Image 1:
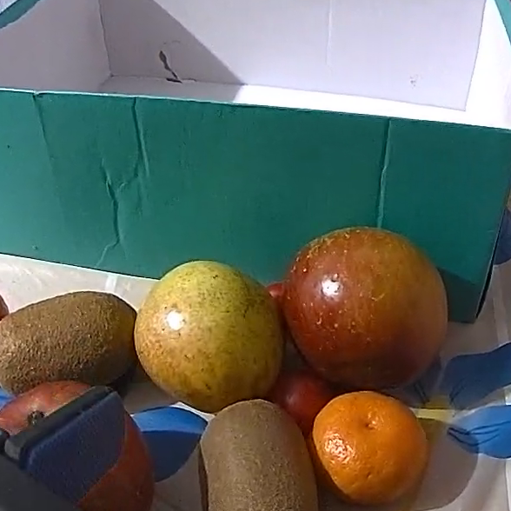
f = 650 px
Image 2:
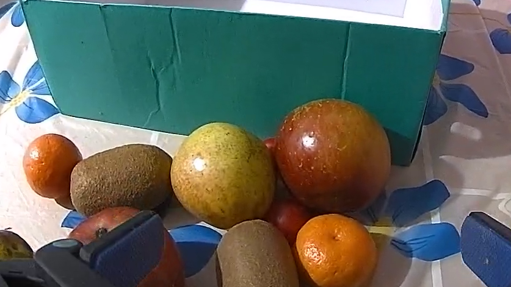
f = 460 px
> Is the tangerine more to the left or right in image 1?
right
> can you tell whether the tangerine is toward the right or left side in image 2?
right
